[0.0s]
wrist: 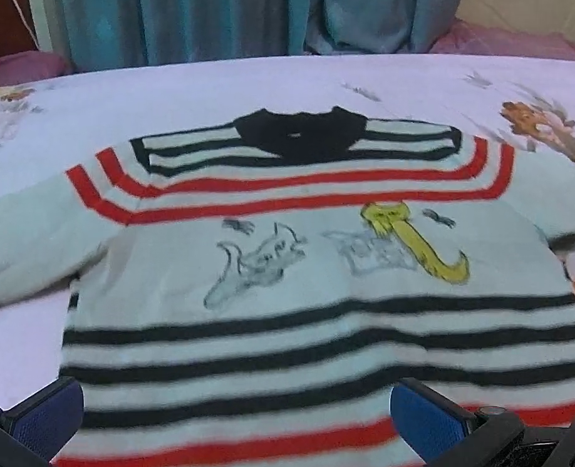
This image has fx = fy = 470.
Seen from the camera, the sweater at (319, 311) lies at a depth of 35.1 centimeters.
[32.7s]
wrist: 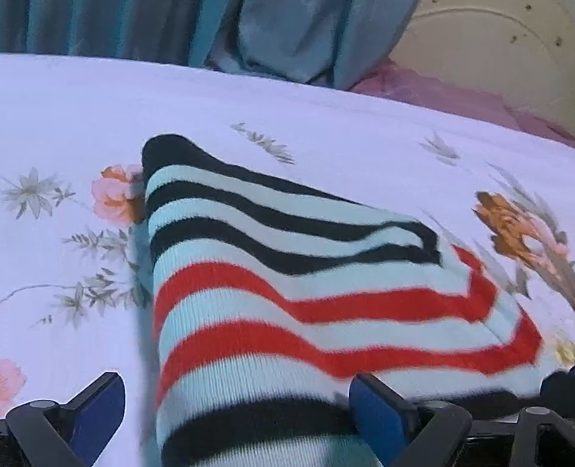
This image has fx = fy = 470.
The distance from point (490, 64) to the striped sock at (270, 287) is 195.9 centimeters.
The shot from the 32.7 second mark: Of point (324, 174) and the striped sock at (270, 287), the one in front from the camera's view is the striped sock at (270, 287).
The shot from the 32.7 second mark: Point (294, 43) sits 137.7 centimeters from the camera.
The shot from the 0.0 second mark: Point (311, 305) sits 35.6 centimeters from the camera.
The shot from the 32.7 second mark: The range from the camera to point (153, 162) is 27.0 centimeters.
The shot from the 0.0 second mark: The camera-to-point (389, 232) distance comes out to 42.6 centimeters.
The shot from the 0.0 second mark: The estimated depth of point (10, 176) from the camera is 47.9 centimeters.
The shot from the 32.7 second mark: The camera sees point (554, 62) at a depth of 185.2 centimeters.
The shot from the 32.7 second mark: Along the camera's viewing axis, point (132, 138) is 34.0 centimeters out.
